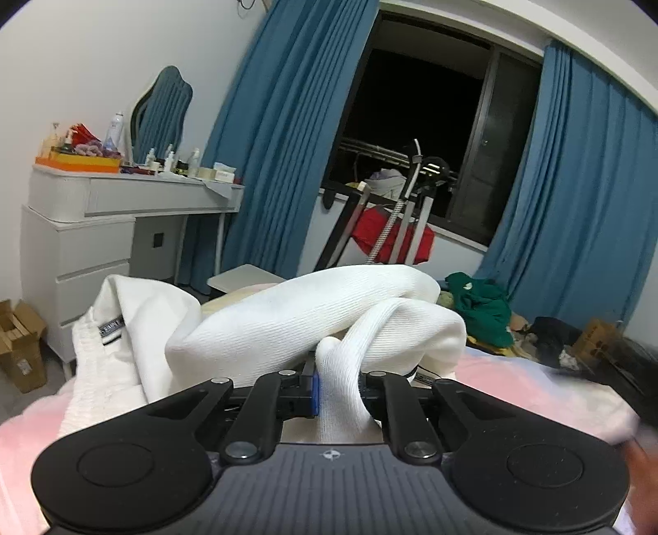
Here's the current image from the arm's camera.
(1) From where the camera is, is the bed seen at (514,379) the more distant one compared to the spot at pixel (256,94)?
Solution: No.
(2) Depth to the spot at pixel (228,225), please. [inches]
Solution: ~76.2 inches.
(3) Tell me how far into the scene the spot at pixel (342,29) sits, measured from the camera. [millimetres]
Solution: ~1497 millimetres.
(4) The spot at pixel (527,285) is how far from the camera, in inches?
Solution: ~63.9 inches.
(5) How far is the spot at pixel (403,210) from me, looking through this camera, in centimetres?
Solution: ~135.9 centimetres.
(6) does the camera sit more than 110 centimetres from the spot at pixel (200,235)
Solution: Yes.
